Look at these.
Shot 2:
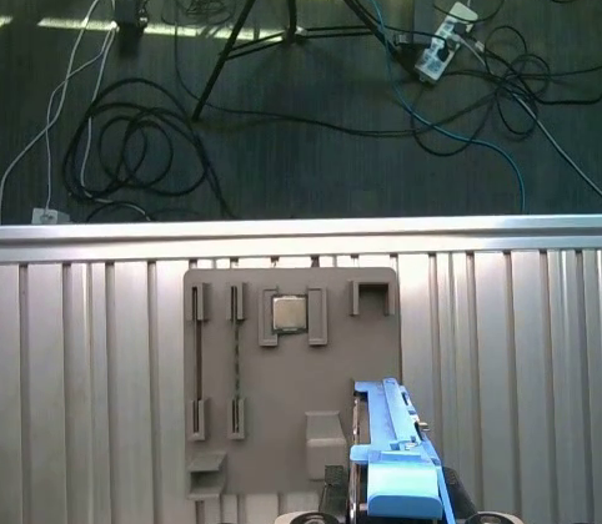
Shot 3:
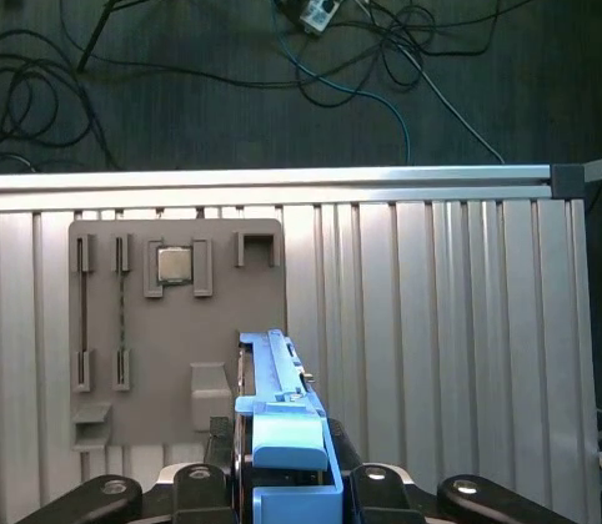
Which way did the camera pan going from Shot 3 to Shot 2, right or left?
Left.
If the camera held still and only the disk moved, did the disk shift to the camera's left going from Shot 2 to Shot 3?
Yes.
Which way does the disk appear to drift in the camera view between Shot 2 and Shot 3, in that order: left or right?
Left.
